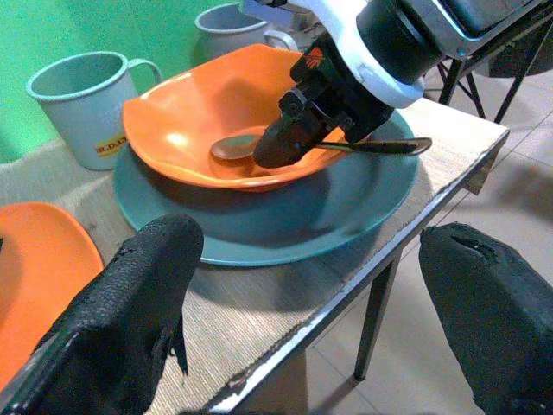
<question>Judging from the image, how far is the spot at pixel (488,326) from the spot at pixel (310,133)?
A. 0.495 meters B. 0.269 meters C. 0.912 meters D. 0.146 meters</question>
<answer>D</answer>
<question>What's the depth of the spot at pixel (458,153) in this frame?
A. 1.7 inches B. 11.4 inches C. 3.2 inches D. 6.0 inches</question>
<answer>B</answer>
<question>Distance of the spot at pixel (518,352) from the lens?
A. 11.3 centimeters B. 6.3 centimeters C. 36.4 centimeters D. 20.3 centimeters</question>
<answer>B</answer>
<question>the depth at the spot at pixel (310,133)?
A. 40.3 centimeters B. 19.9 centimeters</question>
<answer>B</answer>
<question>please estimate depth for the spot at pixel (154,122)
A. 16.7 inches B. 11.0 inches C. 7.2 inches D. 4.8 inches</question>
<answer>B</answer>
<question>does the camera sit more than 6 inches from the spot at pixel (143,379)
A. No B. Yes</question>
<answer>A</answer>
